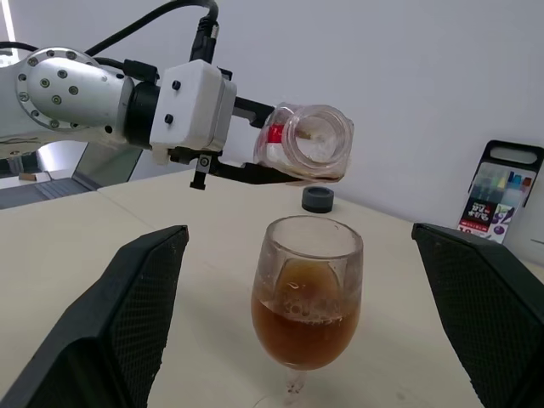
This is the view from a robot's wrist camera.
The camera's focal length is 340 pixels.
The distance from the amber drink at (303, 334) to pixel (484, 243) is 13 cm.
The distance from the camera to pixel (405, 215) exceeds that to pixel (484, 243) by 56 cm.
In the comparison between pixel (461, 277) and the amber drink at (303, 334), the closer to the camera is pixel (461, 277).
